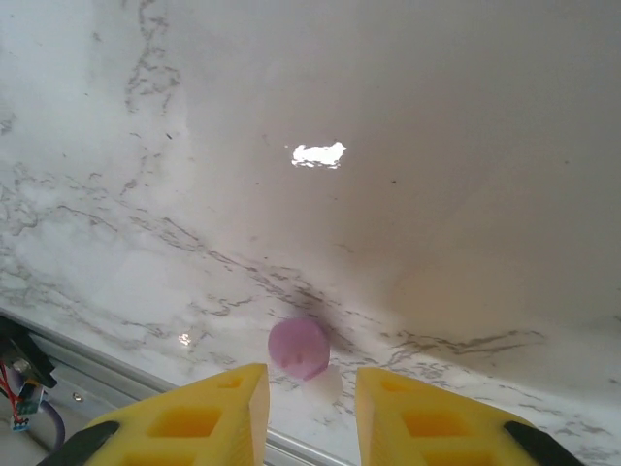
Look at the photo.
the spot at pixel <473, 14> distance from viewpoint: 2.1 inches.
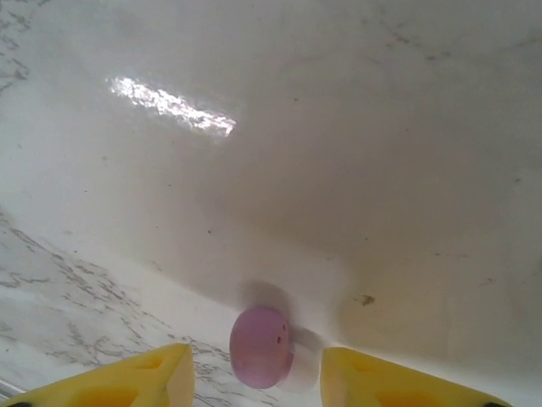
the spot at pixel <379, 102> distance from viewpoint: 2.7 inches.
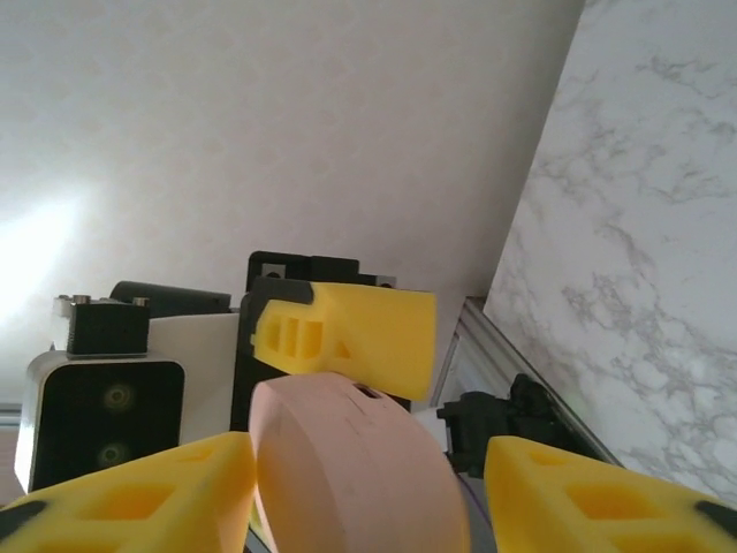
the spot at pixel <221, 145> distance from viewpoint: 24.4 inches.
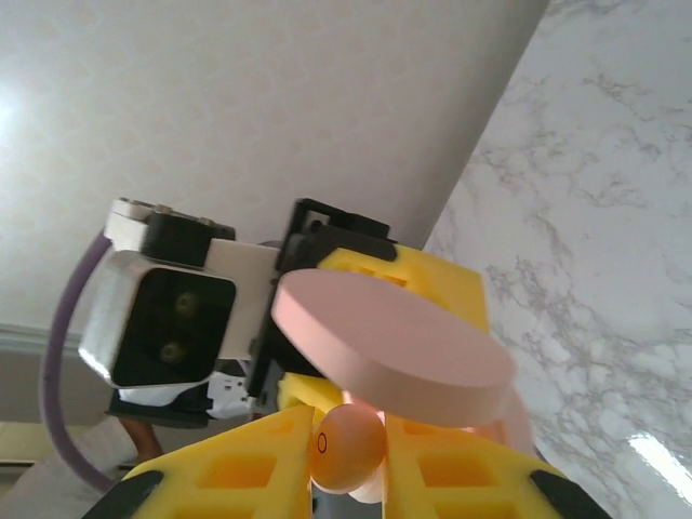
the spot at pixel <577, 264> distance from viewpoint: 18.4 inches.
